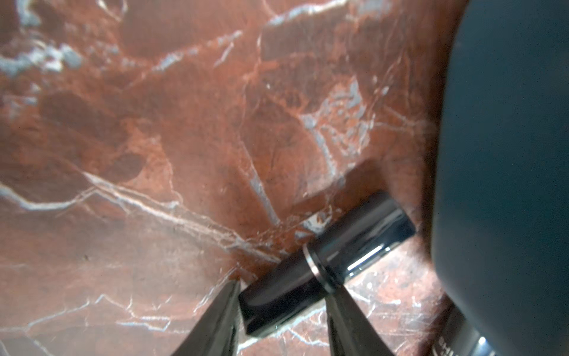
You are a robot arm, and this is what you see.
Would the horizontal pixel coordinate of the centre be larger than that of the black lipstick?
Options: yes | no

no

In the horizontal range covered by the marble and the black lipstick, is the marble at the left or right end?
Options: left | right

left

